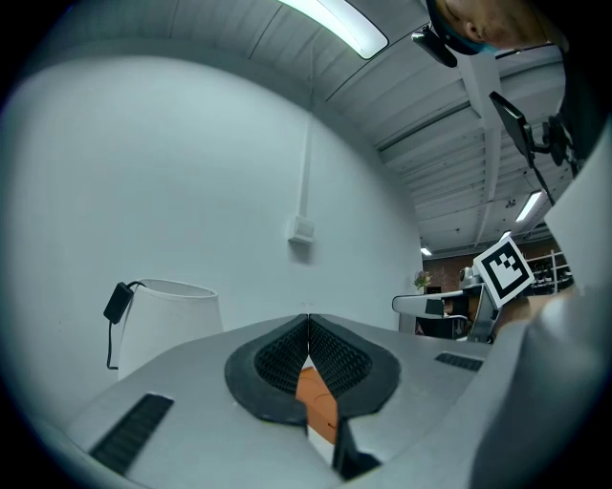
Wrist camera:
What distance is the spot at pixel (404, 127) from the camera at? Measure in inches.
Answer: 41.1 in
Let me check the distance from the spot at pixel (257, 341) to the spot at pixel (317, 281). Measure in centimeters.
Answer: 50.9 cm
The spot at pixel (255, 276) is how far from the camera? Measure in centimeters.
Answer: 42.7 cm
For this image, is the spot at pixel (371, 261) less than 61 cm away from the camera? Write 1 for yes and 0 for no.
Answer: 0
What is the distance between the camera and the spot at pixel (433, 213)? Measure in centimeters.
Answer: 251.1 cm
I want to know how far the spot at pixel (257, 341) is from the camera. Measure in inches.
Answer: 2.7 in
